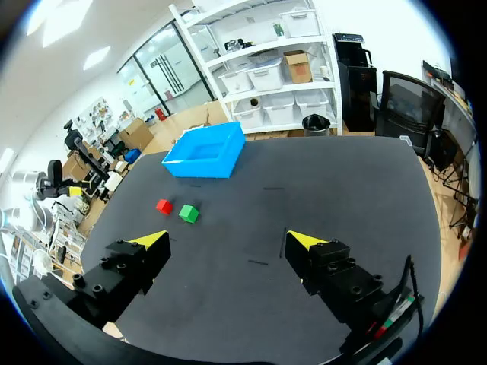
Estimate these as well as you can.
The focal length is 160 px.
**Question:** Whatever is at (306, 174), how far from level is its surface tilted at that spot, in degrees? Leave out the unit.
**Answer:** 0

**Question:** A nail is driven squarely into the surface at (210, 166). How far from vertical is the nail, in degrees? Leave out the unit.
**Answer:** 88

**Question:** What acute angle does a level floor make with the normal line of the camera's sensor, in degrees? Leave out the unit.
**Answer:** 45

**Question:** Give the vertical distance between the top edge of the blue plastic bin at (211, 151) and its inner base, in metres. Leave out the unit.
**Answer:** 0.069

